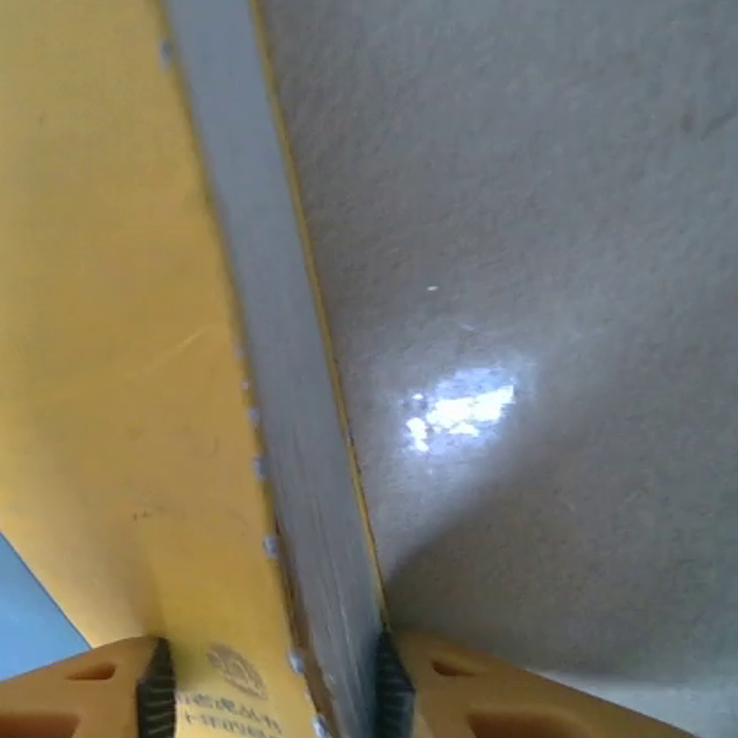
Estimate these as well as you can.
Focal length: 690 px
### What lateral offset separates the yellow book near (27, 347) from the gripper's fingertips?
26 mm left

